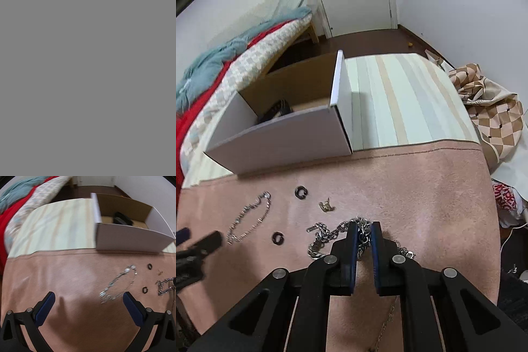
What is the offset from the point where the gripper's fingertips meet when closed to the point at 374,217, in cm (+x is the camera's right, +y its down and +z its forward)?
(0.9, -0.6, 1.6)

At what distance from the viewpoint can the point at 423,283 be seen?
51 mm

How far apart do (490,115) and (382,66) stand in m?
0.488

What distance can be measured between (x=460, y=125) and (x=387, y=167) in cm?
11.4

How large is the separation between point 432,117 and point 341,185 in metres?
0.136

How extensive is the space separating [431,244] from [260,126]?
181mm

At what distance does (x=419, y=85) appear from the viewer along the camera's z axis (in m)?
0.207

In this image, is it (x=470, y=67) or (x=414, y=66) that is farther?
(x=470, y=67)

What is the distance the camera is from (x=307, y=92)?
0.221 metres

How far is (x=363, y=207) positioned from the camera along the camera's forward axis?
149 millimetres

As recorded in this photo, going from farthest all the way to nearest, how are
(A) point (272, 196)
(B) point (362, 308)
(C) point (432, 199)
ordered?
1. (A) point (272, 196)
2. (C) point (432, 199)
3. (B) point (362, 308)

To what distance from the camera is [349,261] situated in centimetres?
7.3

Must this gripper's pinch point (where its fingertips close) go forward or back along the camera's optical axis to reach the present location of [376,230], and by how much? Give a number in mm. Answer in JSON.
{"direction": "back", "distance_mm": 25}

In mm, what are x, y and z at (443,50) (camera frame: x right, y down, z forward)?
(646, -946, 834)

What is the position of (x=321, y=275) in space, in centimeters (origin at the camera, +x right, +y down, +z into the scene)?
(-1.3, 4.2, 6.0)

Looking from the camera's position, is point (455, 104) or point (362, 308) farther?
point (455, 104)

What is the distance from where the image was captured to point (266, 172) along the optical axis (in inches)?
7.54

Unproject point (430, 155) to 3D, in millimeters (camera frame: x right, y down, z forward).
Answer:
(80, -22, 158)

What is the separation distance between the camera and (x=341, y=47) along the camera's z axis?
4.403 feet

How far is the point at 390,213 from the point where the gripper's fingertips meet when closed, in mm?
29

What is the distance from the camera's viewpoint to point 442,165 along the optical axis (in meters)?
0.150

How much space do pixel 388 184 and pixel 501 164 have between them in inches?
20.80

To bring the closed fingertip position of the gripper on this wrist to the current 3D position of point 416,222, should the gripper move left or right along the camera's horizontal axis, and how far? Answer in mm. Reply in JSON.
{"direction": "right", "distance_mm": 46}

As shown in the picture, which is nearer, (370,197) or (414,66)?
(370,197)

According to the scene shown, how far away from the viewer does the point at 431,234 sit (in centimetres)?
12.6

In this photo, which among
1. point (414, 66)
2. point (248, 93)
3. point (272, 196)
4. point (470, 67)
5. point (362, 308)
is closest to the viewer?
point (362, 308)

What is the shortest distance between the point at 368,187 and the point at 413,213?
0.047 meters
